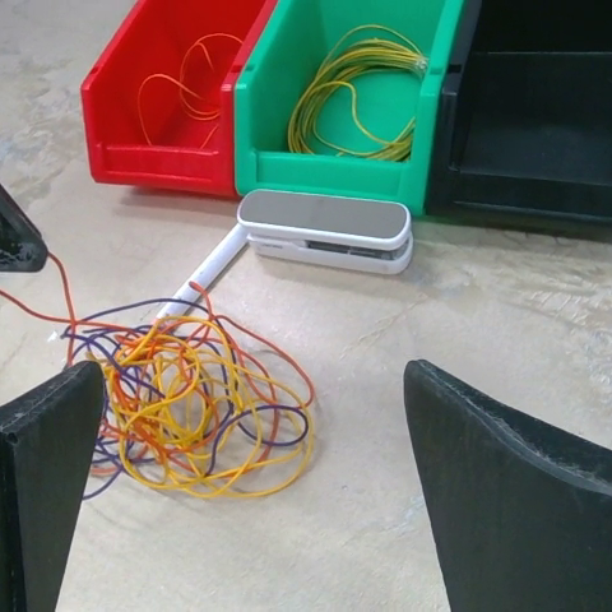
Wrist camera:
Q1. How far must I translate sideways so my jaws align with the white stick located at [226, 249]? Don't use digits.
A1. Two centimetres left

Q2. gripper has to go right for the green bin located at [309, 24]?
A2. Yes

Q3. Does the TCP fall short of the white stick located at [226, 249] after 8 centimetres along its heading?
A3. Yes

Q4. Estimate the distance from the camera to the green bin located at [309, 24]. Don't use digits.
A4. Forty centimetres

